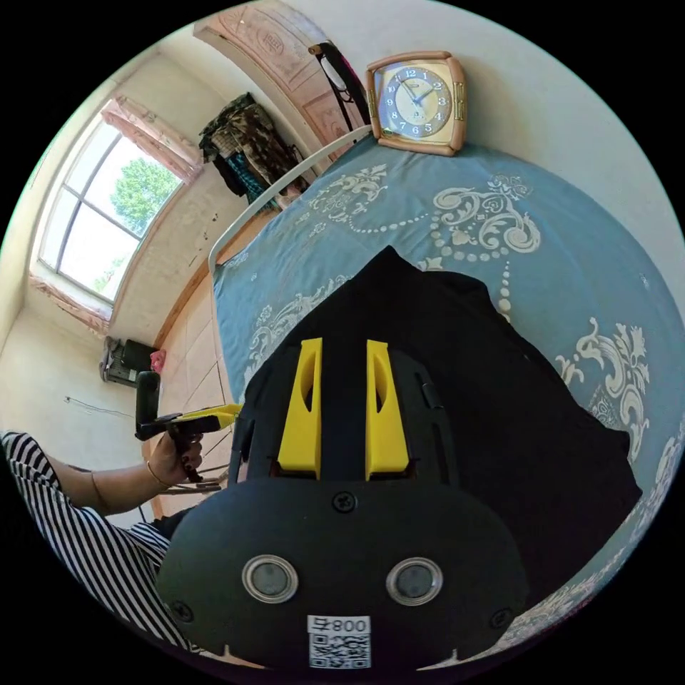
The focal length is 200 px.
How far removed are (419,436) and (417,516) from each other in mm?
30

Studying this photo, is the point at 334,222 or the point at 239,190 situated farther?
the point at 239,190

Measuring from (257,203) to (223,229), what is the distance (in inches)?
75.53

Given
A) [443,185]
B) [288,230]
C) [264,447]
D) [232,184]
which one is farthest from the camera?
[232,184]

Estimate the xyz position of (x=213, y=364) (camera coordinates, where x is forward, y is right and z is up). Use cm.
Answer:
(130.5, -98.9, -13.0)

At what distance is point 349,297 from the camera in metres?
0.250

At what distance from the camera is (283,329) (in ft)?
1.131

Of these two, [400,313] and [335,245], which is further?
[335,245]

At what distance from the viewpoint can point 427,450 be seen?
0.062m

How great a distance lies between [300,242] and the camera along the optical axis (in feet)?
1.383

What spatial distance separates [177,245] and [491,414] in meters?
2.824

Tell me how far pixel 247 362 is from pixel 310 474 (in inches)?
13.74

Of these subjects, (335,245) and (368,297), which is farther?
(335,245)

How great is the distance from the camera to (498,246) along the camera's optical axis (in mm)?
222

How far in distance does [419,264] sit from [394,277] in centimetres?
6.8

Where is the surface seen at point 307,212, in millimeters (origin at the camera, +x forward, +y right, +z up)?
(462, -104, 361)

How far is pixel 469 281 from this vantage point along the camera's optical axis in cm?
19.4

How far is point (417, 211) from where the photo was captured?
0.305 meters

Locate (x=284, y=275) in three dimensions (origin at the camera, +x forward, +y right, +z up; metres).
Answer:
(0.401, -0.132, 0.154)

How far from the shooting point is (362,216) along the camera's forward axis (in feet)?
1.193

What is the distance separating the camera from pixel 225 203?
5.130ft

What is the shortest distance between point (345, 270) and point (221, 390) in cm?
125.0

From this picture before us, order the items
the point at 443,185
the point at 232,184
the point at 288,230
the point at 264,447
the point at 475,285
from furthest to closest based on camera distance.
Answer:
the point at 232,184, the point at 288,230, the point at 443,185, the point at 475,285, the point at 264,447
